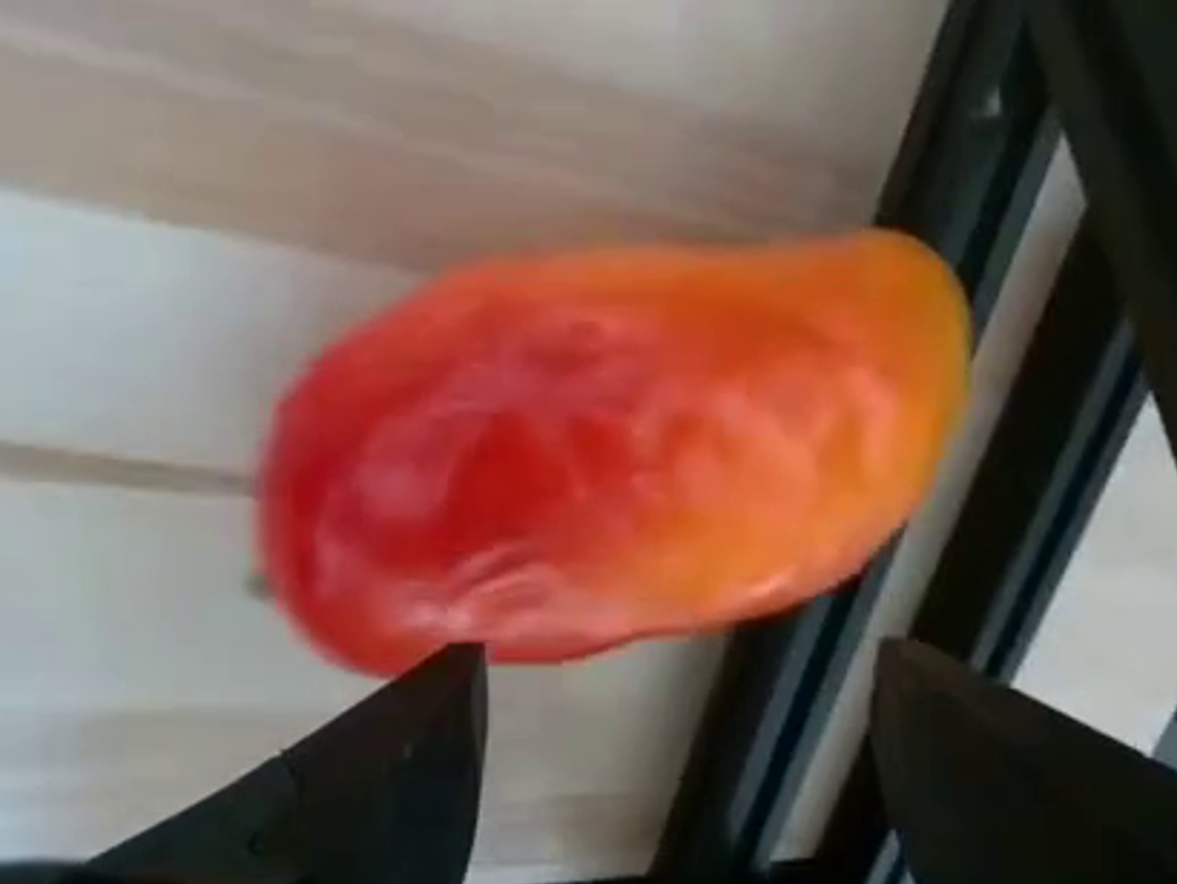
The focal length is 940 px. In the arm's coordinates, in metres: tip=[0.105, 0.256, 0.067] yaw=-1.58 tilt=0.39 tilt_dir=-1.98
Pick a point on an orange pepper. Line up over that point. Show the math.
Orange pepper: pixel (721, 386)
Spot straight below the gripper: (497, 410)
Gap right in the image ≈ 0.023 m
Gap up in the image ≈ 0.018 m
Image right, in the arm's axes = (cos(yaw), sin(yaw)) = (cos(-1.58), sin(-1.58)) = (-0.009, -1.000)
Image up, in the arm's axes = (-sin(yaw), cos(yaw)) = (1.000, -0.009)
Move = gap right × image right + gap up × image up = 0.023 × (-0.009, -1.000) + 0.018 × (1.000, -0.009) = (0.018, -0.023) m
New position = tip + move = (0.105, 0.256) + (0.018, -0.023) = (0.123, 0.233) m
Length of the move = √(0.018² + (-0.023)²) = 0.029 m
Already lined up (within 0.02 m)? 0.029 ≥ 0.02, so no
